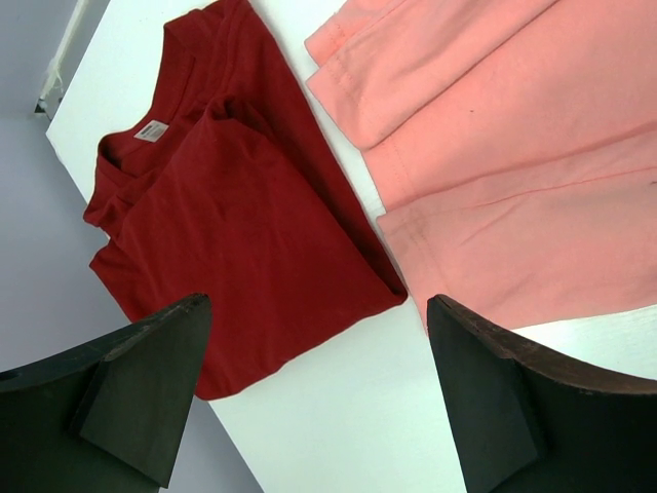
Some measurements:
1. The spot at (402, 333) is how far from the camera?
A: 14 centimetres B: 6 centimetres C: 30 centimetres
C
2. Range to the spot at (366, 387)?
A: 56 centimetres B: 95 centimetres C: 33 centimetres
C
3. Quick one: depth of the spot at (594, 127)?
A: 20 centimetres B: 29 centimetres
A
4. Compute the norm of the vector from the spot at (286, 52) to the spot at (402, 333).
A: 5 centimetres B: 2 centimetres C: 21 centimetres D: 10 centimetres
C
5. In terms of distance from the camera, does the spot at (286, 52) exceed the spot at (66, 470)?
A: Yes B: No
A
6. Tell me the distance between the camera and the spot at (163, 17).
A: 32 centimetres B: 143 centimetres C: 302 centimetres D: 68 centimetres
A
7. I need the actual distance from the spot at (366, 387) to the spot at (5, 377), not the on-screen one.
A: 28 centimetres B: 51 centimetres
A
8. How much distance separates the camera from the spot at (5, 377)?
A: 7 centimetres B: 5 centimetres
A
